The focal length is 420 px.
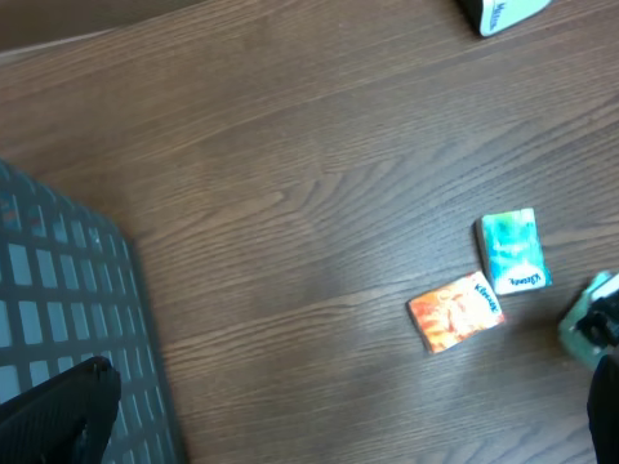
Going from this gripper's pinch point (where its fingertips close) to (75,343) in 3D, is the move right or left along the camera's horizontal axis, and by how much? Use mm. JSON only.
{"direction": "left", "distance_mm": 162}

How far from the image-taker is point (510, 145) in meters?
0.41

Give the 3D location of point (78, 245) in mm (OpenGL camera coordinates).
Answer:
(-178, -10, -336)

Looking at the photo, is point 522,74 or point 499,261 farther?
point 522,74

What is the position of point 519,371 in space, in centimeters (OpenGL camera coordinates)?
(19.6, -13.1, -37.6)

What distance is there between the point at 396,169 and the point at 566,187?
17.0 cm

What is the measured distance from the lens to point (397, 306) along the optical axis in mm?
406

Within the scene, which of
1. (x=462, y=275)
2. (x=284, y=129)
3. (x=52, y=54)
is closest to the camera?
(x=462, y=275)

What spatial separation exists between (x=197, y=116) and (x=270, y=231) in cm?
15.8

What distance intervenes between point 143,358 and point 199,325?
355 mm

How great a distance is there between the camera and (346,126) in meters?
0.45

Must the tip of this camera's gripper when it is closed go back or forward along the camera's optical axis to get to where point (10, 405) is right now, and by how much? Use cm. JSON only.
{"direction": "back", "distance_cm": 2.4}

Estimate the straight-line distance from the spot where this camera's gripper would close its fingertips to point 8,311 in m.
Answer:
0.22

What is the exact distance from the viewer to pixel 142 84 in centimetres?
49.8

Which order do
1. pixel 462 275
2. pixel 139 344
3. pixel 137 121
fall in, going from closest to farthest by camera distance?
pixel 139 344 → pixel 462 275 → pixel 137 121

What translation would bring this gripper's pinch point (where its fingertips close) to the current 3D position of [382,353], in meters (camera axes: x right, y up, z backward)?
(0.065, -0.084, -0.306)

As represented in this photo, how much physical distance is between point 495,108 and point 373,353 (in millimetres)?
280

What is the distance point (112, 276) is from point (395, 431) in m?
0.29

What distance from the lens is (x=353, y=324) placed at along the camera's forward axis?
0.41m

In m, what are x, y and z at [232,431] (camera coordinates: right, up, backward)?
(-0.074, -0.195, -0.414)

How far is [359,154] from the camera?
43.9 cm

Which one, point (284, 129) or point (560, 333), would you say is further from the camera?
point (284, 129)

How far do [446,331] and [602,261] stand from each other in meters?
0.17

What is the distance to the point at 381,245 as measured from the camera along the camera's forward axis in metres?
0.42

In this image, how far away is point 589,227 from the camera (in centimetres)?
38.6

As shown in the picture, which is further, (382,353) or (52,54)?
(52,54)

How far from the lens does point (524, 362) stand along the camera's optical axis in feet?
1.24
